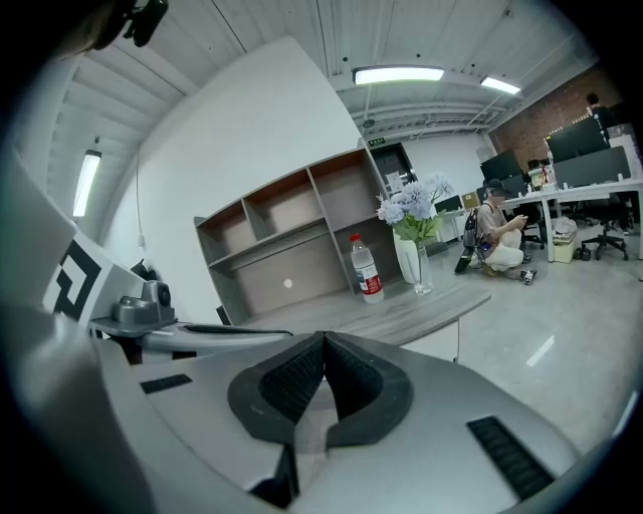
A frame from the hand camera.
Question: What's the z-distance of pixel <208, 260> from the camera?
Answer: 64.9 centimeters

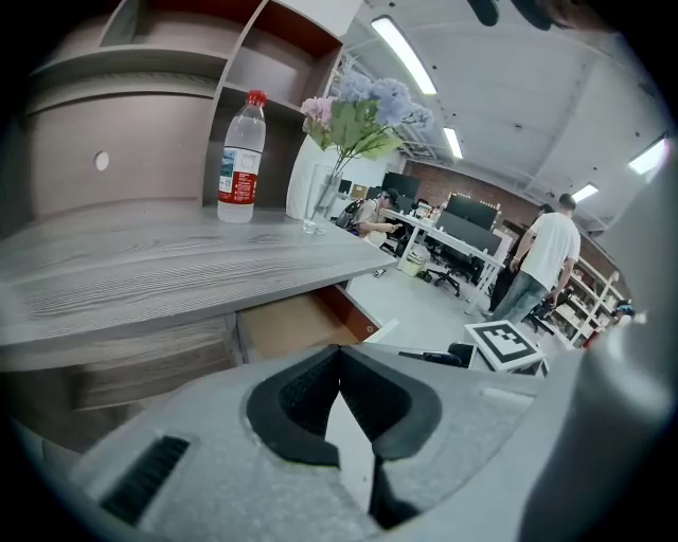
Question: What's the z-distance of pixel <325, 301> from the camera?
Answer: 33.4 centimeters

